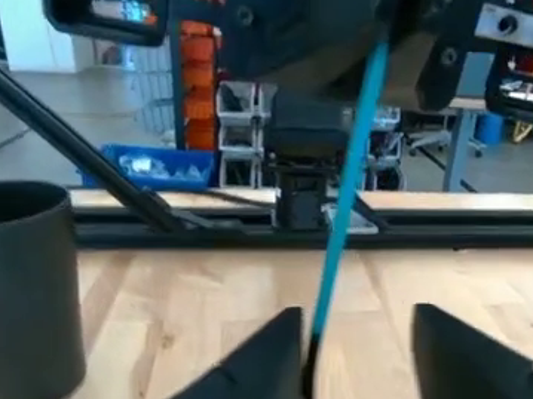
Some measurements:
Relative to the end effector, the dark cup @ (14, 282) falls on the left.
